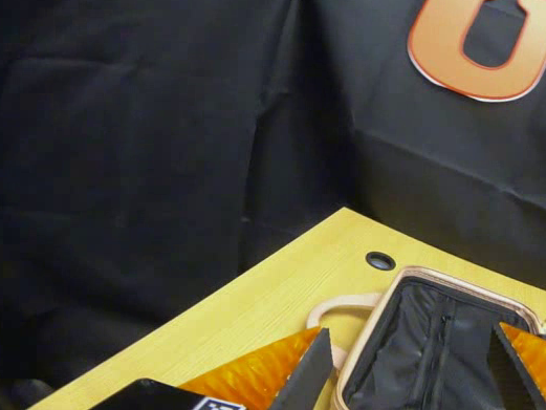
Query: Determine the distance from pixel (368, 170) to pixel (214, 107).
Options: 563mm | 192mm | 329mm | 964mm
Result: 329mm
Query: Let me check the distance from pixel (200, 242) to pixel (209, 203).
Options: 105mm | 158mm
Result: 105mm
Query: How far does the camera sit from pixel (206, 302)?
Options: 344mm | 230mm
Result: 344mm
Query: From this vantage point, how far off is pixel (237, 317)?
Options: 332mm | 837mm | 527mm | 209mm
Result: 332mm
Query: Estimate the distance from the camera to pixel (368, 170).
Options: 603mm | 376mm
Result: 603mm
Query: For this image, determine the depth of pixel (308, 210).
Options: 728mm | 332mm
Result: 728mm
